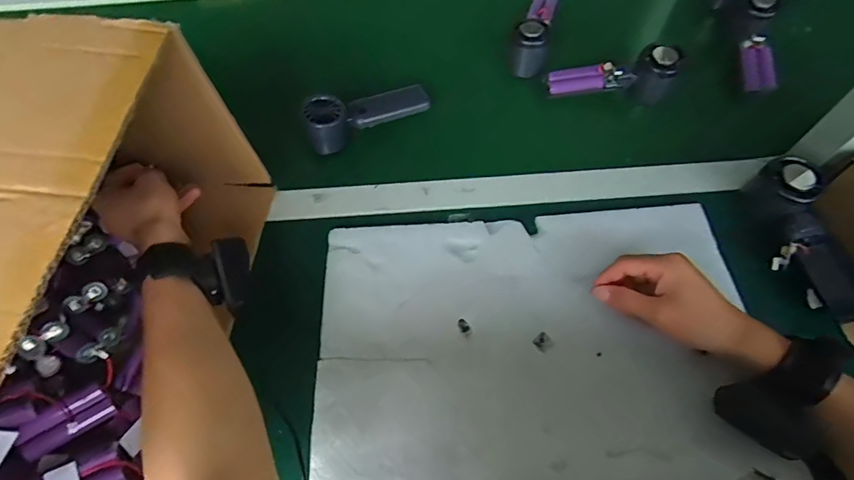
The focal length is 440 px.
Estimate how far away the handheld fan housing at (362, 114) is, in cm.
54.1
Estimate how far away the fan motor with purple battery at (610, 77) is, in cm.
56.9
